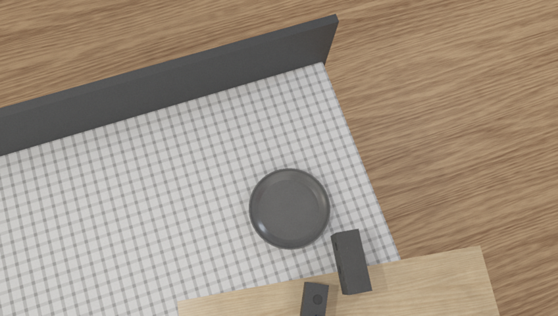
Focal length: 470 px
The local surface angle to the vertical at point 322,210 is 60 degrees.
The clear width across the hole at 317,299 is 2 cm.
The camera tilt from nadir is 15 degrees.
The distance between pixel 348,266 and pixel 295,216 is 17 cm.
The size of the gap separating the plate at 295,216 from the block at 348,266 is 2 cm.
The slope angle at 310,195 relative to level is 0 degrees.
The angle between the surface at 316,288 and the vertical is 90 degrees.
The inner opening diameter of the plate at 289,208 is 18 cm.
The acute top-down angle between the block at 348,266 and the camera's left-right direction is 80 degrees.
